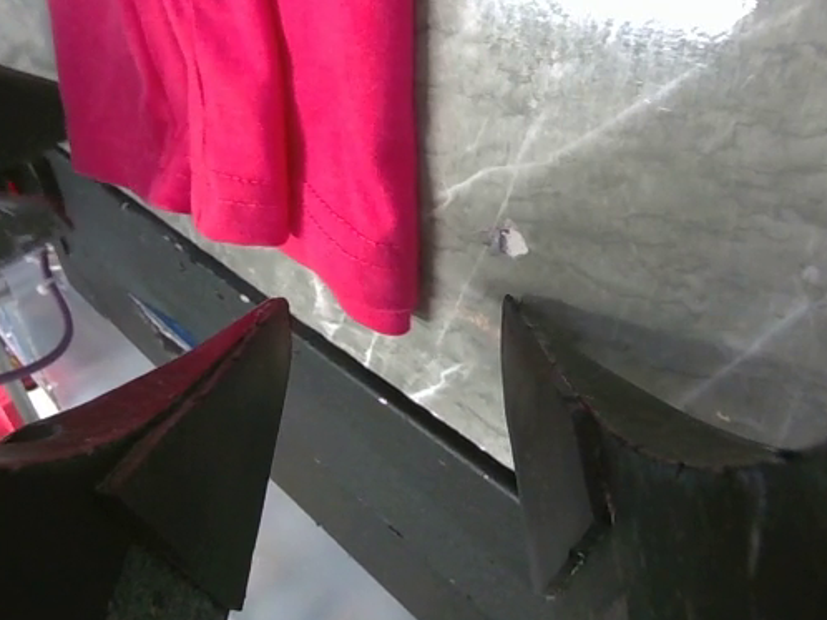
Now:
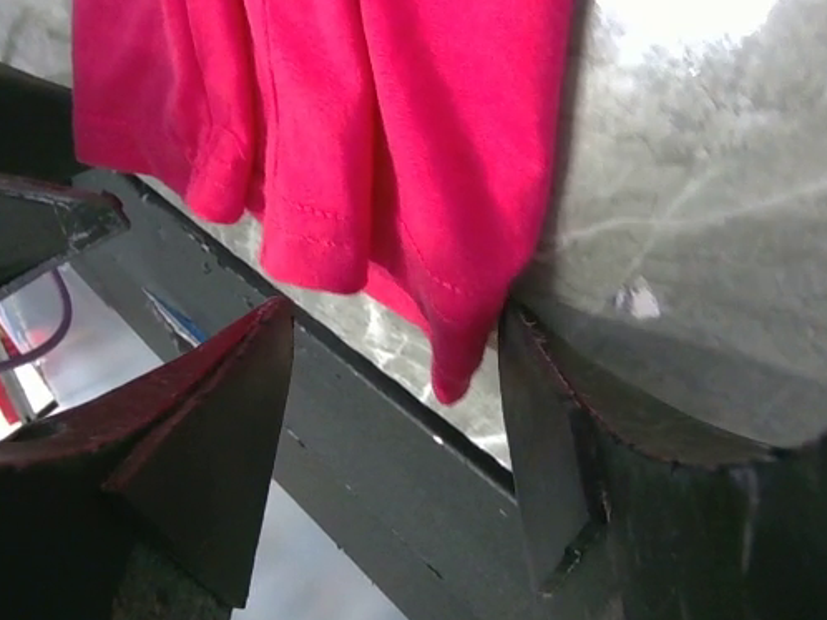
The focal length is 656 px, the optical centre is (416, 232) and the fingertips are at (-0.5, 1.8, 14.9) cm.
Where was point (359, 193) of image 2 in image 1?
[276, 162]
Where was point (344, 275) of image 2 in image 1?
[273, 231]
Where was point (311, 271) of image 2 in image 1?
[243, 229]
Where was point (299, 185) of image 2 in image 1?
[227, 158]
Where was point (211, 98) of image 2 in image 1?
[173, 102]
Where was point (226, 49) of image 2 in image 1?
[174, 53]
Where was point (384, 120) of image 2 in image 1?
[289, 99]
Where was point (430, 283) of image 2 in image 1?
[348, 239]
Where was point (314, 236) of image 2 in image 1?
[243, 201]
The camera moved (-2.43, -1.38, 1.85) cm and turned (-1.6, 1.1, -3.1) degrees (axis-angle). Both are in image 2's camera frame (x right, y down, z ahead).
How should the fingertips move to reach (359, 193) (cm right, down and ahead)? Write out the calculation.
Match in image 1: (276, 162)
Lens distortion: small
With the camera's turn undone = (276, 162) rotated by (1.6, -1.1, 3.1) degrees = (267, 135)
Parallax in x = 267 - 359 = -92 px
Pixels from centre = 267 - 416 = -149 px
Depth = (focal length · move right - pixels from centre · move ahead) / parallax = (656 · (-2.43) - (-149) · 1.85) / (-92) = (-1594.08 - (-275.65)) / (-92) = -1318.43 / (-92) = 14.3 cm
Right of the camera = (x - centre x) · depth / focal length = (359 - 416) · 14.3 / 656 = -1.2 cm
Down from the camera = (y - centre y) · depth / focal length = (193 - 232) · 14.3 / 656 = -0.9 cm
From the fingertips = (right, down, depth) - fingertips = (-1.2, -0.9, 14.3) - (-0.5, 1.8, 14.9) = (-0.7, -2.7, -0.6) cm
Is that point where the fingertips would close? no
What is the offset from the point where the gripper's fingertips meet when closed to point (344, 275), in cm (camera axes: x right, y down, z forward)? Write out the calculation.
Match in image 1: (273, 231)
Lens distortion: small
With the camera's turn undone = (273, 231) rotated by (1.6, -1.1, 3.1) degrees = (260, 205)
Parallax in x = 260 - 344 = -84 px
Pixels from centre = 260 - 416 = -156 px
Depth = (focal length · move right - pixels from centre · move ahead) / parallax = (656 · (-2.43) - (-156) · 1.85) / (-84) = (-1594.08 - (-288.6)) / (-84) = -1305.48 / (-84) = 15.5 cm
Right of the camera = (x - centre x) · depth / focal length = (344 - 416) · 15.5 / 656 = -1.7 cm
Down from the camera = (y - centre y) · depth / focal length = (275 - 232) · 15.5 / 656 = 1.0 cm
From the fingertips = (right, down, depth) - fingertips = (-1.7, 1.0, 15.5) - (-0.5, 1.8, 14.9) = (-1.2, -0.8, 0.6) cm
Is that point where the fingertips would close? maybe
